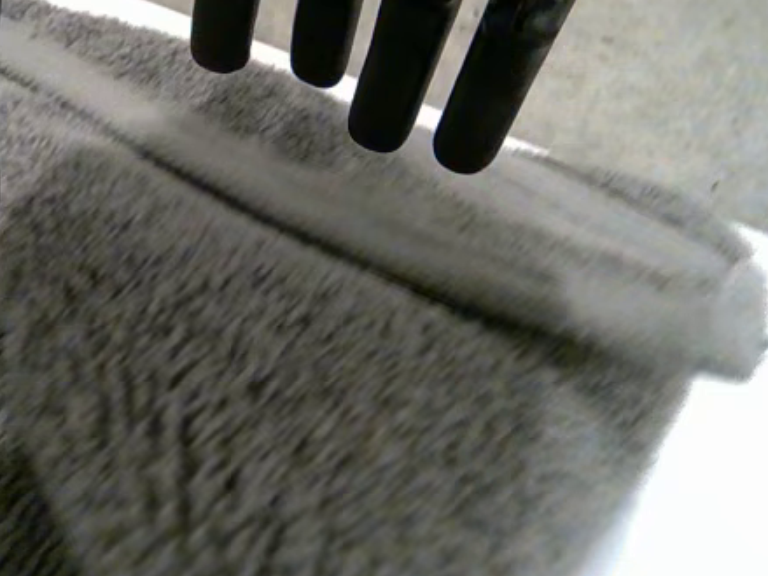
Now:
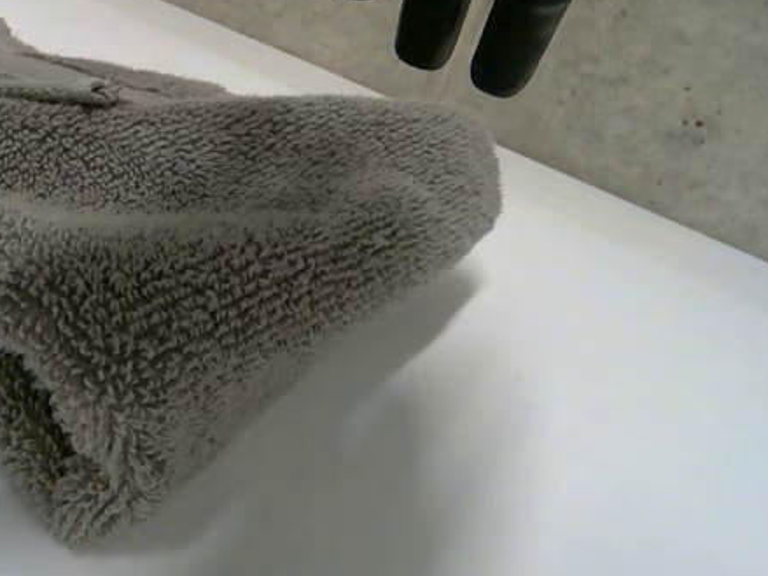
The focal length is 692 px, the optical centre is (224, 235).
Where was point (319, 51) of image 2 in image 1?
out of view
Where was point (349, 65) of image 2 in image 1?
out of view
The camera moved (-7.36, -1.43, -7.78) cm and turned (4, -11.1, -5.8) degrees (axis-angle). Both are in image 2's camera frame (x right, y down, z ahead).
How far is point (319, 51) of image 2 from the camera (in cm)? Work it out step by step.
In image 1: out of view, so can't triangulate
Depth ≈ 73.4 cm
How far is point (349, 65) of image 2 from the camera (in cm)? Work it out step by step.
In image 1: out of view, so can't triangulate
Depth ≈ 71.7 cm
